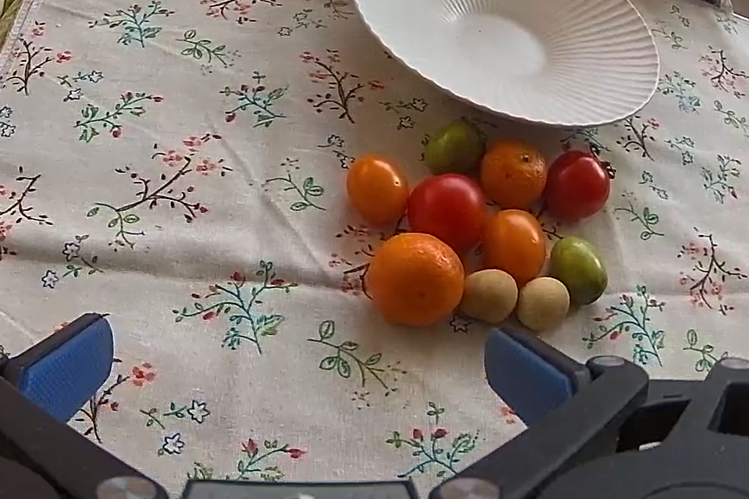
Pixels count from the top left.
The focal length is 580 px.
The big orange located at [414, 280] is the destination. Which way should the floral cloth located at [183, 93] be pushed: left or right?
right
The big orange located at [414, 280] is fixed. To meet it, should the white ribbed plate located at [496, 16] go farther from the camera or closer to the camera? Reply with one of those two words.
closer
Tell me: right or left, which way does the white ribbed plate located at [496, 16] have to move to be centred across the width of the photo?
left
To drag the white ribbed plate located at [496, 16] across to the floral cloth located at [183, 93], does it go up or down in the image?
down
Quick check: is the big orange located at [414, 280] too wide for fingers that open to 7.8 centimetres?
no
